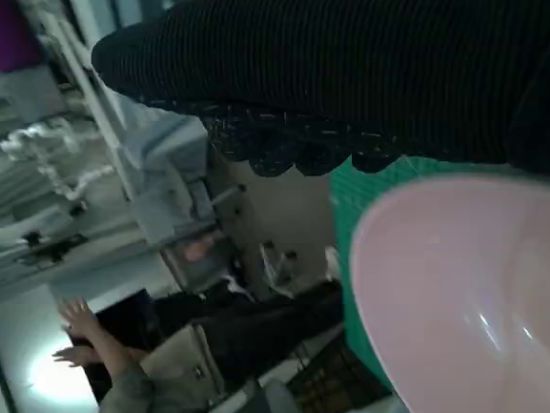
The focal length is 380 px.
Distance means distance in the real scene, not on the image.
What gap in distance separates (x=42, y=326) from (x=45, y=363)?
36.0 centimetres

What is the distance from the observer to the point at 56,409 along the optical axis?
3569 mm

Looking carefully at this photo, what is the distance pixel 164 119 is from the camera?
3.614 feet

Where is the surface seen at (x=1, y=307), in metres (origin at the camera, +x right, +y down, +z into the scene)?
(-2.753, 1.018, 3.795)

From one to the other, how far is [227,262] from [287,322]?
2390mm

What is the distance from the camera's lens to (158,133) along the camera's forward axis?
1092 mm

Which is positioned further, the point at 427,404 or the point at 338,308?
the point at 338,308

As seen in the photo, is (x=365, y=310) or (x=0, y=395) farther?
(x=0, y=395)

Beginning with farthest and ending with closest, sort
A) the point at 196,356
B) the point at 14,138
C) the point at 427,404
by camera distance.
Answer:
the point at 14,138 → the point at 196,356 → the point at 427,404

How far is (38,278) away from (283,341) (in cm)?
323.1

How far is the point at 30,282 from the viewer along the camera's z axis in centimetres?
377.0

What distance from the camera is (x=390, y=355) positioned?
248 mm

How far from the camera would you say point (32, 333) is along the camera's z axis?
375.8cm

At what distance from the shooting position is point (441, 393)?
0.789 ft

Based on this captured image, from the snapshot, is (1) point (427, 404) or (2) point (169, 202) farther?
(2) point (169, 202)

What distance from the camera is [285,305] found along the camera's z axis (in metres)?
1.762

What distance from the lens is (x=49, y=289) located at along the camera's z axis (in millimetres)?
3912

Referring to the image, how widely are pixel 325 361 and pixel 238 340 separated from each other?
0.458 m

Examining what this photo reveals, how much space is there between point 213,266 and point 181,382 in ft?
8.441

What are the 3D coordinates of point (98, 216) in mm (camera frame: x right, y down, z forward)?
(-1859, 102, 4009)

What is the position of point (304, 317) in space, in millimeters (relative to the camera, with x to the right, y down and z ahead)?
(131, 493, 1702)

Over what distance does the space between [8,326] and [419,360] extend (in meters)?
4.588

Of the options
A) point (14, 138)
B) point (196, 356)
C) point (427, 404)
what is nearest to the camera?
point (427, 404)
